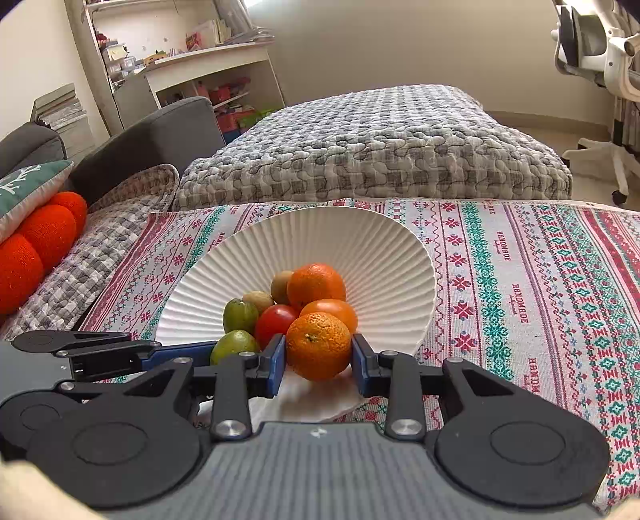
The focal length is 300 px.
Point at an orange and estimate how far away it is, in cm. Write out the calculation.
Location: (319, 340)
Edges: (317, 312), (319, 380)
Size in the image = √((319 − 317)² + (380 − 312)²) = 68 px
True size ≈ 3.1 cm
Depth = focal length × true size ÷ size in the image = 300 × 3.1 ÷ 68 = 13.7 cm
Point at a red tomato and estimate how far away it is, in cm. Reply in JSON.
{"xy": [276, 320], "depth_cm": 19.3}
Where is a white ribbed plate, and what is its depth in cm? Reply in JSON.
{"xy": [385, 268], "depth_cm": 21.7}
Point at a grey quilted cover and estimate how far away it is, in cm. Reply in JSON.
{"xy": [416, 139], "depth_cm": 32.7}
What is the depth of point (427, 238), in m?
0.27
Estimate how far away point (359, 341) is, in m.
0.13
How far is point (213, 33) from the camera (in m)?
1.29
